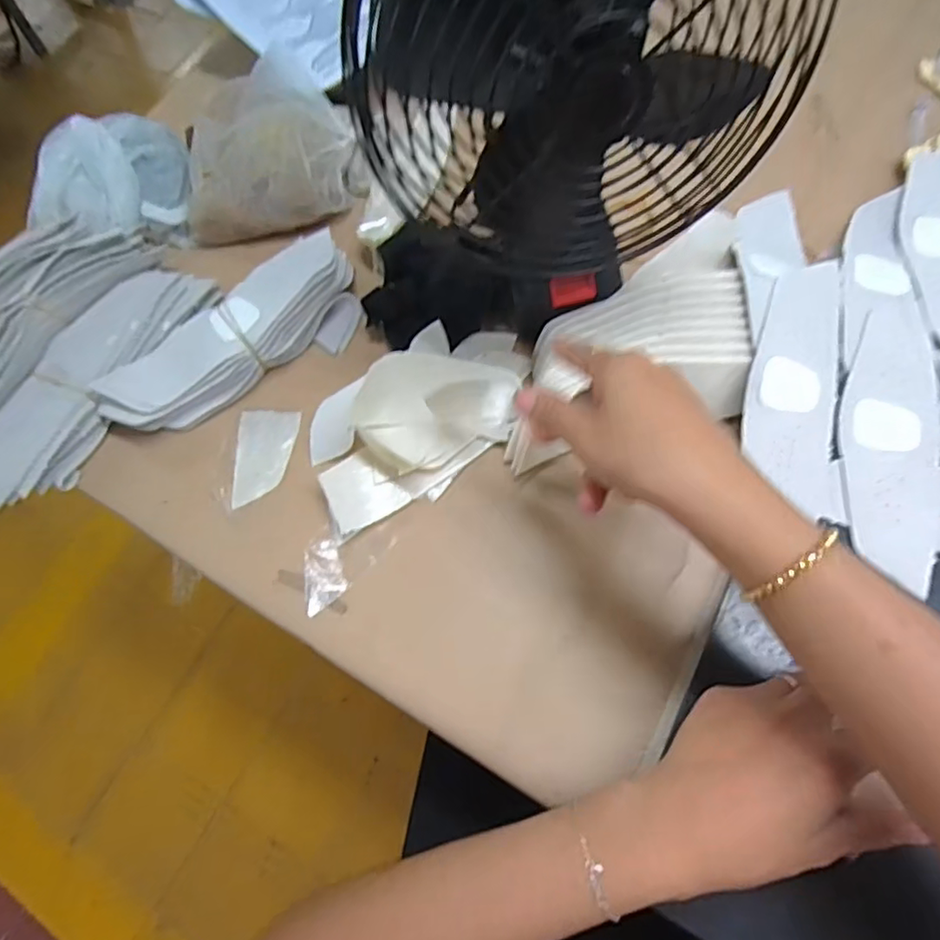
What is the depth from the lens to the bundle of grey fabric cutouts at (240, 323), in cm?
45.9
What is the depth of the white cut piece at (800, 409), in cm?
39.3
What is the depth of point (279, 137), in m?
0.463
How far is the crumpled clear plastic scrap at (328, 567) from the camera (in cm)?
40.9
